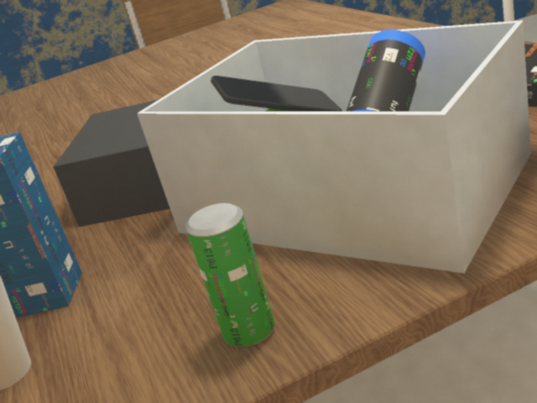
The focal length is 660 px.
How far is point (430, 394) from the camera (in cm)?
158.7
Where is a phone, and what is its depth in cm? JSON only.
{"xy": [272, 95], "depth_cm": 81.1}
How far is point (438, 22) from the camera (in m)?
3.890
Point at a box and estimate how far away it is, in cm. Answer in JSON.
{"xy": [111, 169], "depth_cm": 91.2}
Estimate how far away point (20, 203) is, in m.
0.710
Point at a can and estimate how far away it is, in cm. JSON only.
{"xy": [231, 274], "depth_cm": 59.0}
